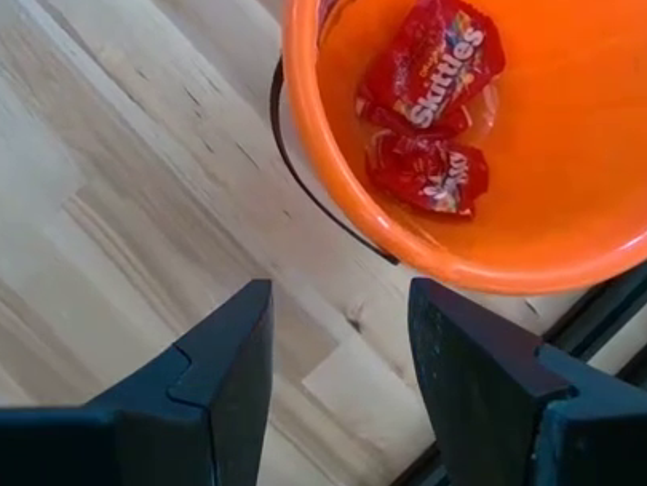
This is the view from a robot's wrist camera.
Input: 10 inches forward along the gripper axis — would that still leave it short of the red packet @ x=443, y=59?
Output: No
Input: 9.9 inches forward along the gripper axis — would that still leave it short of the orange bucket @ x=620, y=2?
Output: No
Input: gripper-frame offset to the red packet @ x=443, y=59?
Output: It's 6.6 centimetres to the right, 3.4 centimetres up and 19.3 centimetres forward in the gripper's frame.
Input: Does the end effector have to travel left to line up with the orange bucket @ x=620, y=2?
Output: No
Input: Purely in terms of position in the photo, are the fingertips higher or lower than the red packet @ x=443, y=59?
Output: In the photo, the fingertips appear lower than the red packet @ x=443, y=59.
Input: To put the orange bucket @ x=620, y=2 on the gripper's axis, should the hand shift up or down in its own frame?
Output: Go up.
